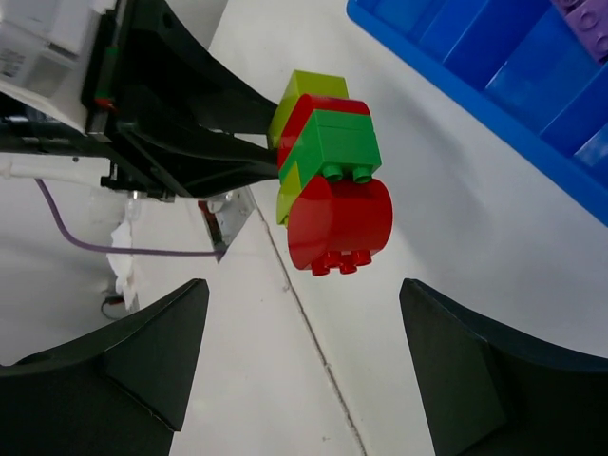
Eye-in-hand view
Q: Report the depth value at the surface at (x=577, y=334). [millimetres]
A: I'd say 230 millimetres.
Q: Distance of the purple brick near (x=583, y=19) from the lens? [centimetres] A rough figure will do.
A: I'd say 20 centimetres.
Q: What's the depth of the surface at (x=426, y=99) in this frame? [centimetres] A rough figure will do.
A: The depth is 32 centimetres.
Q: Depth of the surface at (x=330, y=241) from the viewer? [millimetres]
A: 169 millimetres.
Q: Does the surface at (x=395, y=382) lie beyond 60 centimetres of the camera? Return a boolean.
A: false
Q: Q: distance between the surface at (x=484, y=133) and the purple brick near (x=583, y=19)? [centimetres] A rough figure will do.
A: About 9 centimetres, straight-line.
